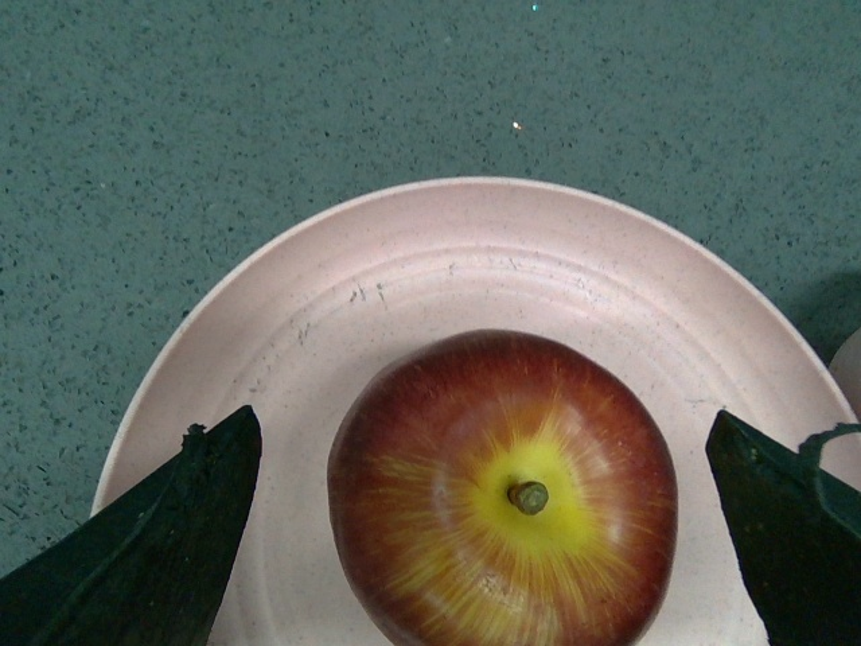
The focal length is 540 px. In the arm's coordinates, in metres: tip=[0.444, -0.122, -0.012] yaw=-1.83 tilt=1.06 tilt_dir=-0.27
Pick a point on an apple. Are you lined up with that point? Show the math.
Apple: at (503, 498)
Where the gripper would land if lowered straight down: (483, 429)
Error right in the picture ~ 0.004 m
Error up in the picture ~ -0.012 m
Picture right, in the arm's axes = (cos(yaw), sin(yaw)) = (cos(-1.83), sin(-1.83)) = (-0.256, -0.967)
Picture up, in the arm's axes = (-sin(yaw), cos(yaw)) = (0.967, -0.256)
Move = error right * picture right + error up * picture up = 0.004 * (-0.256, -0.967) + (-0.012) * (0.967, -0.256) = (-0.013, -0.001) m
Goal = tip + move = (0.444, -0.122) + (-0.013, -0.001) = (0.431, -0.123) m
Distance to move = sqrt((-0.013)**2 + (-0.001)**2) = 0.013 m
Lined up (within 0.02 m)? 0.013 < 0.02, so yes
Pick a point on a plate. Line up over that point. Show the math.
Plate: at (401, 268)
Where the gripper would land if lowered straight down: (483, 429)
Error right in the picture ~ -0.018 m
Error up in the picture ~ 0.077 m
Picture right, in the arm's axes = (cos(yaw), sin(yaw)) = (cos(-1.83), sin(-1.83)) = (-0.256, -0.967)
Picture up, in the arm's axes = (-sin(yaw), cos(yaw)) = (0.967, -0.256)
Move = error right * picture right + error up * picture up = -0.018 * (-0.256, -0.967) + 0.077 * (0.967, -0.256) = (0.079, -0.002) m
Goal = tip + move = (0.444, -0.122) + (0.079, -0.002) = (0.523, -0.124) m
Distance to move = sqrt(0.079**2 + (-0.002)**2) = 0.079 m
Already lined up (within 0.02 m)? 0.079 >= 0.02, so no
